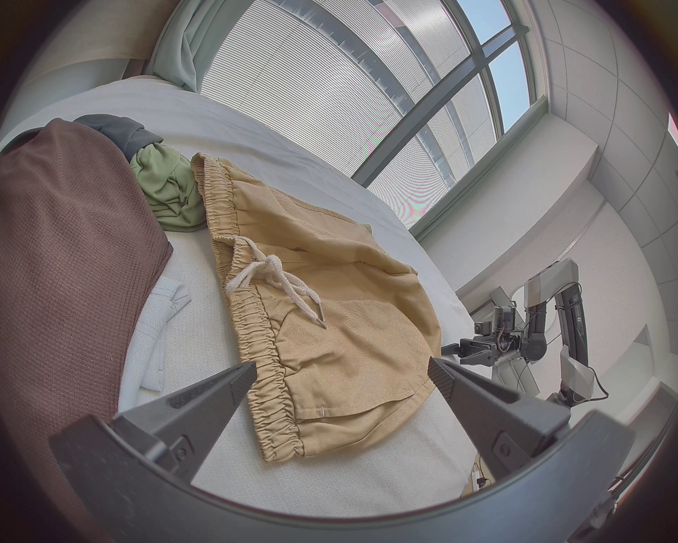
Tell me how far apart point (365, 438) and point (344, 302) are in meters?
0.163

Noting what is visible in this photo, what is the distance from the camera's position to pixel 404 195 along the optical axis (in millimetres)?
1679

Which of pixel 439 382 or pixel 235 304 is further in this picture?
pixel 235 304

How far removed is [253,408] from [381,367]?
0.158 metres

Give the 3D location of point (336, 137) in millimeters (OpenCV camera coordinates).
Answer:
(-18, -940, 1098)

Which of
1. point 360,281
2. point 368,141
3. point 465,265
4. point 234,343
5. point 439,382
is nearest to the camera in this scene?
point 439,382

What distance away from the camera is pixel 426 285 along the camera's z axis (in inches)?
23.90

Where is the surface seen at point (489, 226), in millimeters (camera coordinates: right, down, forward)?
(1602, -487, 1568)

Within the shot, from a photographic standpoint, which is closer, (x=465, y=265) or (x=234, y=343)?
(x=234, y=343)

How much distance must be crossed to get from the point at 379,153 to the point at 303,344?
1.547m

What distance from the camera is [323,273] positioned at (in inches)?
10.24

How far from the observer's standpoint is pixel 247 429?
0.094 m

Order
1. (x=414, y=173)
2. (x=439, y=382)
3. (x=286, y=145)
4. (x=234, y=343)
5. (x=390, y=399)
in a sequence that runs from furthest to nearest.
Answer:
1. (x=414, y=173)
2. (x=286, y=145)
3. (x=390, y=399)
4. (x=234, y=343)
5. (x=439, y=382)

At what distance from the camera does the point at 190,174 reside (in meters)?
0.156

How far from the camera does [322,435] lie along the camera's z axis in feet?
0.351

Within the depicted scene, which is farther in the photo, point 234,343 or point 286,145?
point 286,145

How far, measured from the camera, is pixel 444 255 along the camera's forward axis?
189.4 centimetres

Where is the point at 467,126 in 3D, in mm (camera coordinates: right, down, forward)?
(1204, -1368, 1200)

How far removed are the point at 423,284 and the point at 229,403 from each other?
0.631 metres

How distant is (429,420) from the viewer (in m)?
0.203

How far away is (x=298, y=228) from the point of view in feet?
0.633

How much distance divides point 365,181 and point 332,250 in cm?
136.6

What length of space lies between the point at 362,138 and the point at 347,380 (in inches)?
59.18
